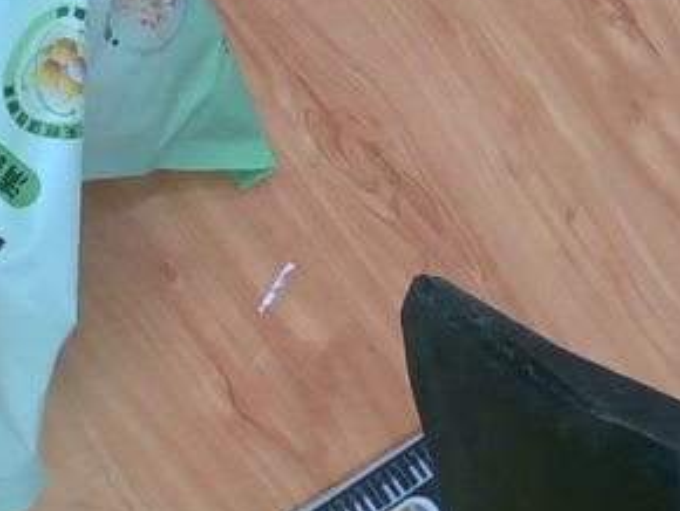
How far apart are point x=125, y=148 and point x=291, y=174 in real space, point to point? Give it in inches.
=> 4.0 inches
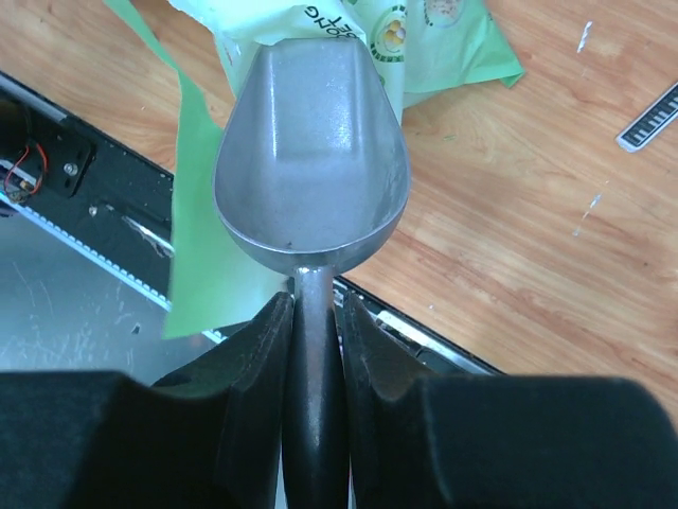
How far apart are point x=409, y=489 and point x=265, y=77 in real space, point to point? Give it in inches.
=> 7.8 inches
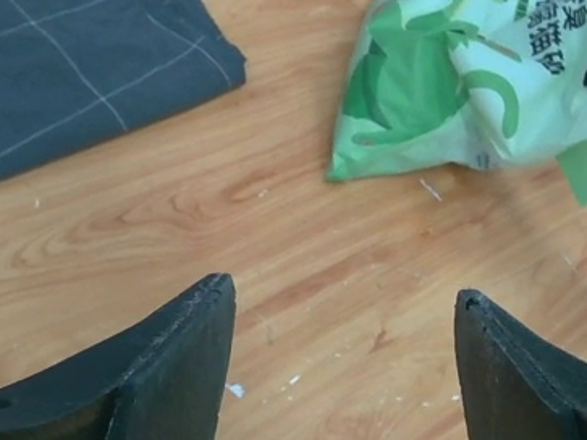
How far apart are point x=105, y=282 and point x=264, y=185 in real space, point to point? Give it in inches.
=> 5.8 inches
